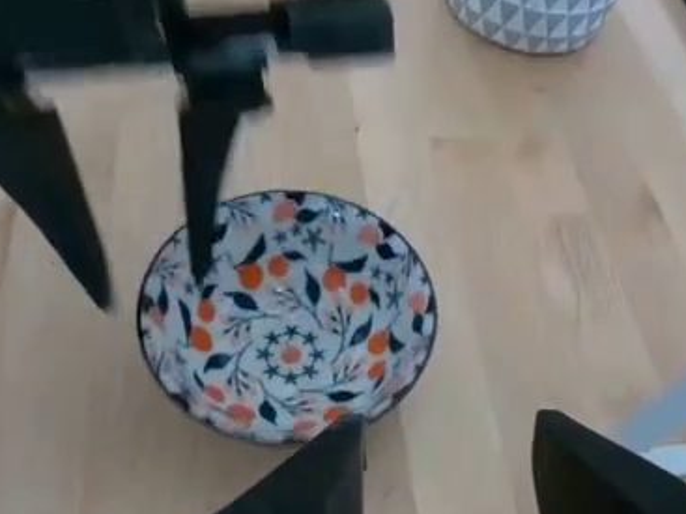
* **axial distance tip to the patterned bowl near <290, 344>:** 173 mm
* **left or right the patterned bowl near <290, 344>:** left
